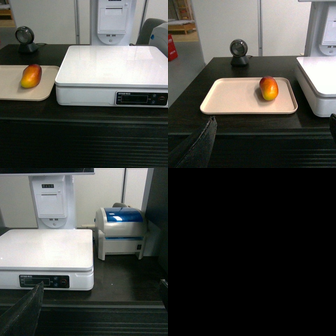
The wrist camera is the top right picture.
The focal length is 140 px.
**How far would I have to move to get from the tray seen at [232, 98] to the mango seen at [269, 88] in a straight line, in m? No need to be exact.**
0.14 m.

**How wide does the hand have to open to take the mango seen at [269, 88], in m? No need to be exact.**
0.06 m.

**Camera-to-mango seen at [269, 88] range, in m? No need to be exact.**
0.45 m.

